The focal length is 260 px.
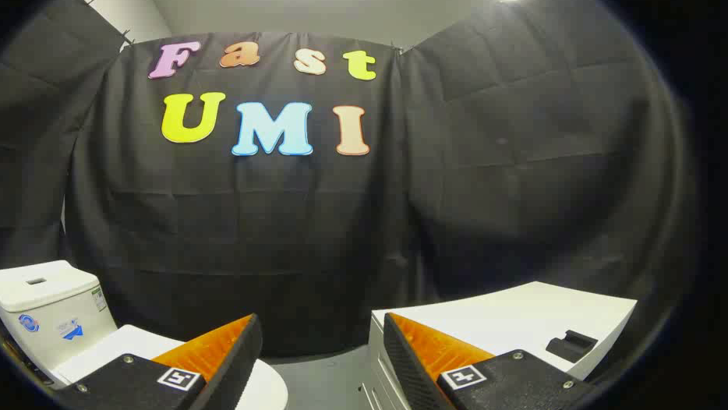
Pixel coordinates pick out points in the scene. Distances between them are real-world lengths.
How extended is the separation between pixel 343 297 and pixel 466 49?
1529mm

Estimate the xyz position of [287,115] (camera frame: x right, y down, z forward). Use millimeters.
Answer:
(-349, -486, 1095)

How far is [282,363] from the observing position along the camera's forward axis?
3.162 ft

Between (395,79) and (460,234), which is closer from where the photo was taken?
(460,234)

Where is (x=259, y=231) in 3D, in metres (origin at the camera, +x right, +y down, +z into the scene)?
(-0.434, 0.126, 1.002)

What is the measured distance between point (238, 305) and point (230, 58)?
143.2 centimetres

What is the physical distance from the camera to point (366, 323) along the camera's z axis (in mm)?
1200

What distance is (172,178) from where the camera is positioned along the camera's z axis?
2.860 feet

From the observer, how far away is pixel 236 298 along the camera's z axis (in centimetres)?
93.1

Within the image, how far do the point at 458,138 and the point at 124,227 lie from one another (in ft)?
5.03

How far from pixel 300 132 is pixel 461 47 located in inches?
38.29

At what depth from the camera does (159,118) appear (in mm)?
853

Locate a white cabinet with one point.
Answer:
[508, 317]

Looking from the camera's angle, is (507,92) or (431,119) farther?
(431,119)

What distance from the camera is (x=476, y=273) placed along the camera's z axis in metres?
0.90

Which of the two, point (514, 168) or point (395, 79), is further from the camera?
point (395, 79)

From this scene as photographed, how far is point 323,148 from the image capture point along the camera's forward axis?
114.5 centimetres

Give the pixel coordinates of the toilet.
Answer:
(56,325)

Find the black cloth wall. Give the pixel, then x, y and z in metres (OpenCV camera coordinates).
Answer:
[290,247], at (-0.313, 0.210, 1.047)

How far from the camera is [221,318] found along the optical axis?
0.89m
